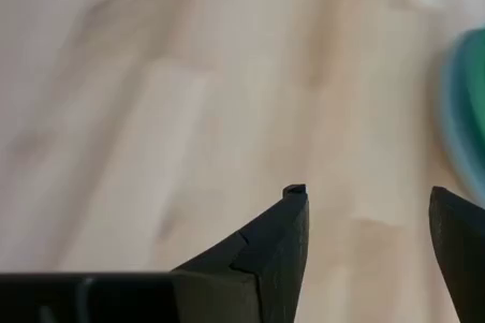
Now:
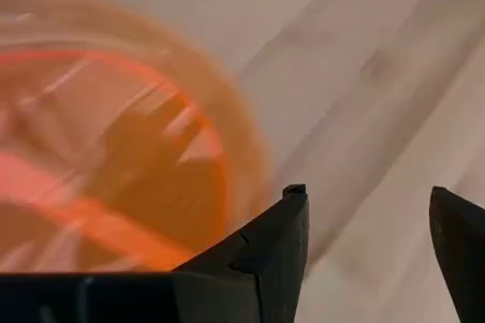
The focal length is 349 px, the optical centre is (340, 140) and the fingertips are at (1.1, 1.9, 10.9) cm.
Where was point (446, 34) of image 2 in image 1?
[103, 83]
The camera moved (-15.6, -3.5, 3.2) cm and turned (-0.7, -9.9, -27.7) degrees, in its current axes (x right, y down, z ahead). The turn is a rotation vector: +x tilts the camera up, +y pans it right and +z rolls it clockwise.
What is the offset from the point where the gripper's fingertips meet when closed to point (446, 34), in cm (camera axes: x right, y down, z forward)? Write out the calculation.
Match in image 1: (103, 83)
Lens distortion: small
Without the rotation = (103, 83) rotated by (0.7, 9.9, 27.7) degrees = (228, 2)
Disparity in x = 228 − 446 = -218 px
Pixels from centre = 228 − 340 = -112 px
Depth = (focal length × move right − pixels from centre × move ahead) ÷ disparity = (349 × (-15.6) − (-112) × 3.2) ÷ (-218) = (-5444.4 − (-358.4)) ÷ (-218) = -5086 ÷ (-218) = 23.3 cm
Right of the camera = (x − centre x) × depth ÷ focal length = (446 − 340) × 23.3 ÷ 349 = 7.1 cm
Down from the camera = (y − centre y) × depth ÷ focal length = (34 − 140) × 23.3 ÷ 349 = -7.1 cm
From the fingertips = (right, down, depth) − fingertips = (7.1, -7.1, 23.3) − (1.1, 1.9, 10.9) = (6.0, -9.0, 12.4) cm
Would closing now pinch that exact spot? no
